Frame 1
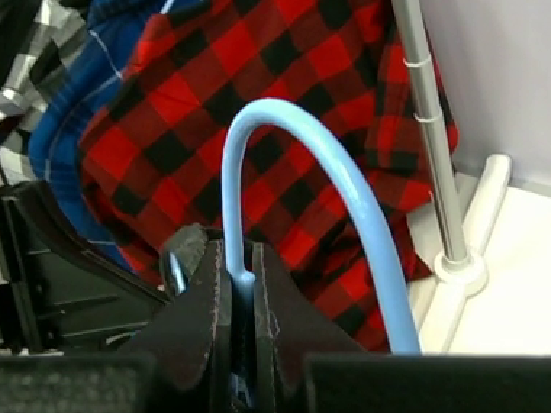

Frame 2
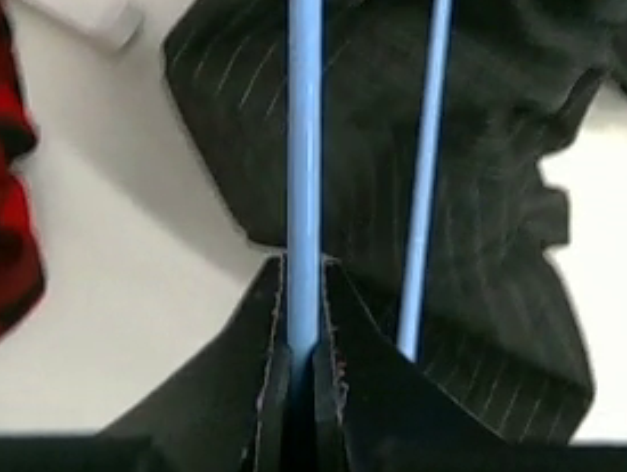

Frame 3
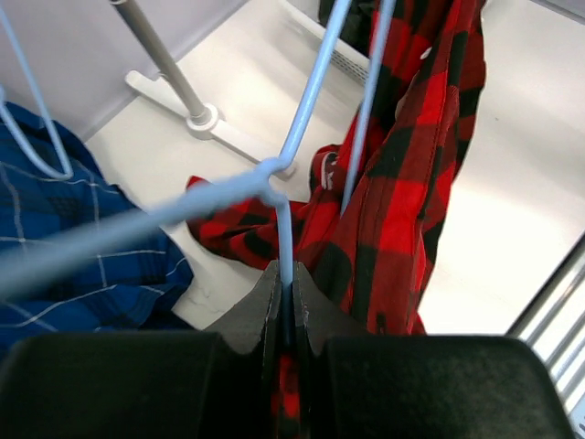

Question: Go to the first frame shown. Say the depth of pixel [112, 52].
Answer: That's 0.557 meters.

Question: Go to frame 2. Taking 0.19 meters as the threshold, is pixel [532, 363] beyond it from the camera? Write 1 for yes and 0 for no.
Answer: 1

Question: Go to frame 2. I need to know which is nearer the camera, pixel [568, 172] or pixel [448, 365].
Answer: Pixel [448, 365] sits closer.

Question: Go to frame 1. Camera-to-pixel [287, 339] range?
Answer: 0.086 meters, roughly.

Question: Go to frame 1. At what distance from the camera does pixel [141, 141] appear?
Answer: That's 0.537 meters.

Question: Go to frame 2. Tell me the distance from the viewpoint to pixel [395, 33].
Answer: It's 0.335 meters away.

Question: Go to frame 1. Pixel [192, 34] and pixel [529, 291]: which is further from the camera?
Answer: Farther: pixel [529, 291]

